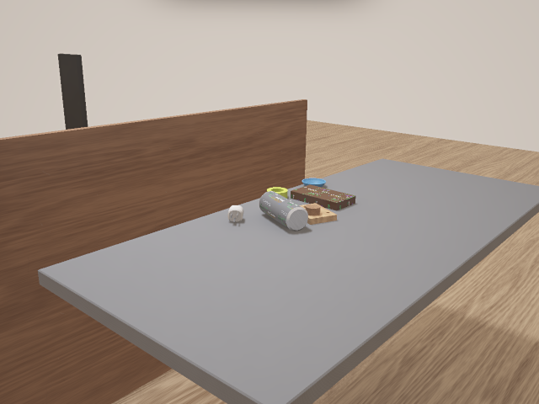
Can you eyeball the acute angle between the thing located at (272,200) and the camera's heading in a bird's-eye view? About 27°
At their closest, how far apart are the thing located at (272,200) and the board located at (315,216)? About 2.1 centimeters
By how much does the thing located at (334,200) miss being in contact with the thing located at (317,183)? About 2.3 centimeters
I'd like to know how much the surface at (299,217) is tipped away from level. About 90°
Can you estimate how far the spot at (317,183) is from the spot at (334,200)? About 21.2 centimeters
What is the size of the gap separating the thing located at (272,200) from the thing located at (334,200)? About 9.8 centimeters
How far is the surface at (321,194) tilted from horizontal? About 1°
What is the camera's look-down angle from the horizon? About 18°
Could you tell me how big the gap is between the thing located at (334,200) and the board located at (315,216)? About 2.0 centimeters
